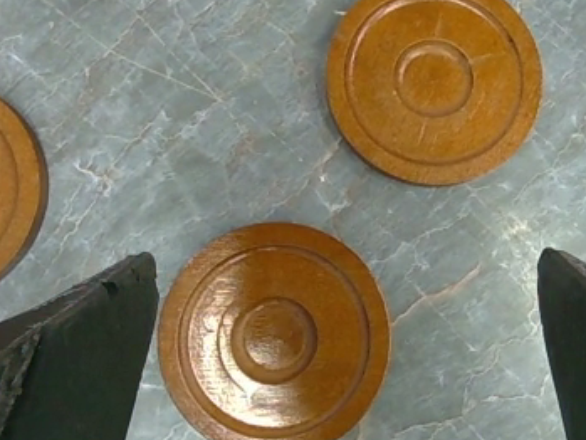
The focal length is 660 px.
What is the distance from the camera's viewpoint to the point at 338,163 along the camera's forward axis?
33.0 cm

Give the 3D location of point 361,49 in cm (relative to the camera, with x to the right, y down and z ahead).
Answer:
(3.5, -8.6, 32.5)

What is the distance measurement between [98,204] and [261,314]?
9.7 cm

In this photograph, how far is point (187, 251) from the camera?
33.0cm

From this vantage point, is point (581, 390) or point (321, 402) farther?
point (321, 402)

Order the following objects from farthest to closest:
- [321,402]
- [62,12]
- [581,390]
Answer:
[62,12] → [321,402] → [581,390]

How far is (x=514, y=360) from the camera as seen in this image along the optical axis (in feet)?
1.051

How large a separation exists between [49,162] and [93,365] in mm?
239

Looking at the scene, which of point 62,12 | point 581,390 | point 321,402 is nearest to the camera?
point 581,390

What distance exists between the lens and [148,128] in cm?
33.4

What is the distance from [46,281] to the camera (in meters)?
0.331

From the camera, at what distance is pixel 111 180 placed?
33.3 cm

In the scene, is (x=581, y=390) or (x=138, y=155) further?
(x=138, y=155)

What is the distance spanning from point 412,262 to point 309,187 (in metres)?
0.063

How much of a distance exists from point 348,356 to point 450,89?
0.462 ft

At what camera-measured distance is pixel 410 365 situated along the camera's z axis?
322mm

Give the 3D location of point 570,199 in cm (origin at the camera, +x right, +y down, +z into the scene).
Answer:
(14.2, -1.1, 32.5)

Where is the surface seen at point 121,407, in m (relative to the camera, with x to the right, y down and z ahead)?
(-0.033, 0.036, 0.132)

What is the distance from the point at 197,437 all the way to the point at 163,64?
184 millimetres

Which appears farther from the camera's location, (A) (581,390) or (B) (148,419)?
(B) (148,419)

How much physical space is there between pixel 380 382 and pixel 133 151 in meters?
0.165

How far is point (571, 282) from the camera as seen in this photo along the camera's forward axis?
0.122 m

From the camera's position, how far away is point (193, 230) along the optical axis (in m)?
0.330
